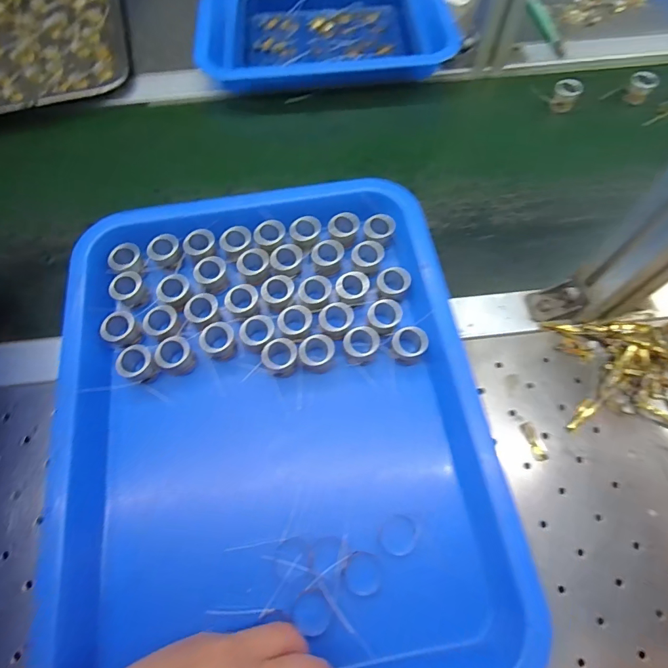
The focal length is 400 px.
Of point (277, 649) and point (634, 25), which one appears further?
point (634, 25)

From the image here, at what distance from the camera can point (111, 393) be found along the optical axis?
318mm

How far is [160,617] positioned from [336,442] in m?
0.159

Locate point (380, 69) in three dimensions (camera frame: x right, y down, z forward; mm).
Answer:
(56, -313, 479)

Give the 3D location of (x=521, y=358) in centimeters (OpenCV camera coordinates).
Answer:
(15.4, 2.0, 33.2)

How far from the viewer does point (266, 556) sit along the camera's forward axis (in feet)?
0.909

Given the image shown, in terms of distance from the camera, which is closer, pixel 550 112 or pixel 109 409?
pixel 109 409

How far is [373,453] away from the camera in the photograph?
0.967 ft

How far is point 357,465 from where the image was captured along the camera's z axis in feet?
0.961

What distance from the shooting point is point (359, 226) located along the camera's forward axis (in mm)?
359

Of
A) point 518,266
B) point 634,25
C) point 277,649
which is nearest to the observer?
point 277,649

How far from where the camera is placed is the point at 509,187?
412 millimetres

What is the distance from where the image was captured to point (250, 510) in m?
0.290

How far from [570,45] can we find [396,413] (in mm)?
500

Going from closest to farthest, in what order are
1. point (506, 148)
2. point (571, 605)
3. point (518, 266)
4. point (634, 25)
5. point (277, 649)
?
point (277, 649) → point (571, 605) → point (518, 266) → point (506, 148) → point (634, 25)

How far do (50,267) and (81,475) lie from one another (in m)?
0.213

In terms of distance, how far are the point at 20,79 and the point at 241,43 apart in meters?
0.264

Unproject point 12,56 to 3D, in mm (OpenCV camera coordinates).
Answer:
(-385, -332, 484)

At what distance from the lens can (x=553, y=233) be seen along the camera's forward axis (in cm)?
38.4

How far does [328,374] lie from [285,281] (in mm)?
85

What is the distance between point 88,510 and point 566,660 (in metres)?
0.329

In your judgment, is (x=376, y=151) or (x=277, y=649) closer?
(x=277, y=649)

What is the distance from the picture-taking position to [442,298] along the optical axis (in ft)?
1.048
